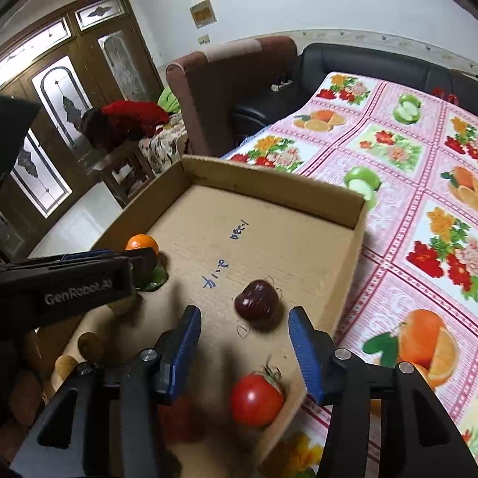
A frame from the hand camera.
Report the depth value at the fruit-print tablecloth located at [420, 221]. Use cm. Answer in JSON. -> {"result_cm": 17.2}
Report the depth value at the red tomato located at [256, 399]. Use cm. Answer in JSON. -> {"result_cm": 10.0}
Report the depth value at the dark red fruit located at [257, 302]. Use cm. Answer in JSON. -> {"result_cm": 14.0}
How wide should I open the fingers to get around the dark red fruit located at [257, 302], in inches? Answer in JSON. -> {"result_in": 1.1}
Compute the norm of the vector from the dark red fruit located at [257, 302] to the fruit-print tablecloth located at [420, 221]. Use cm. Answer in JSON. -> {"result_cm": 18.1}
